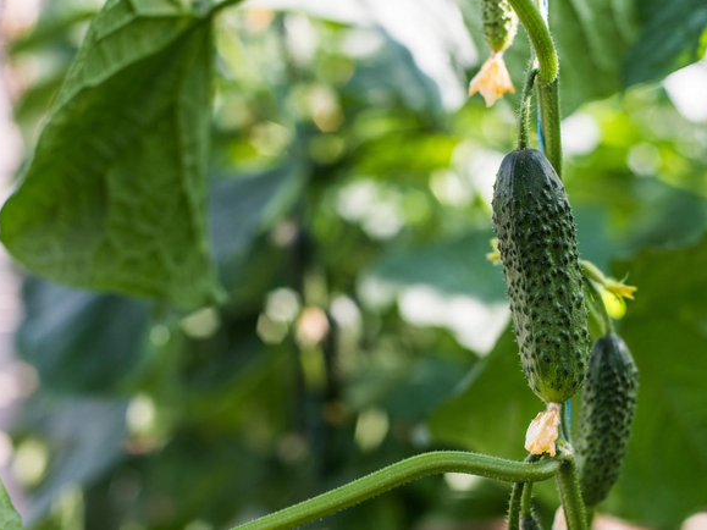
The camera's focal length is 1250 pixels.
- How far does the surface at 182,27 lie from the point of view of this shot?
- 66.5 centimetres
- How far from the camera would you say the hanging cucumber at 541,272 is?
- 47.7 centimetres
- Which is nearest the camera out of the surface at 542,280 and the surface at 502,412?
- the surface at 542,280
